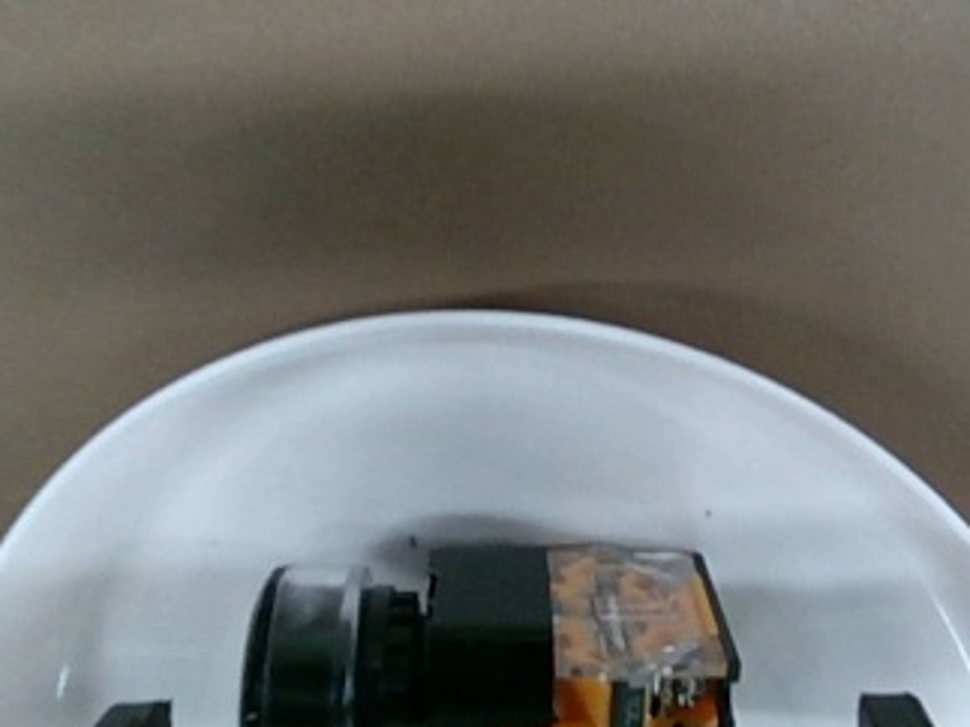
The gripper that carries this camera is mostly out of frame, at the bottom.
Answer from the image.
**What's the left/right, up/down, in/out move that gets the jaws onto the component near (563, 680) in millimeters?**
7 mm to the right; 9 mm up; 6 mm back.

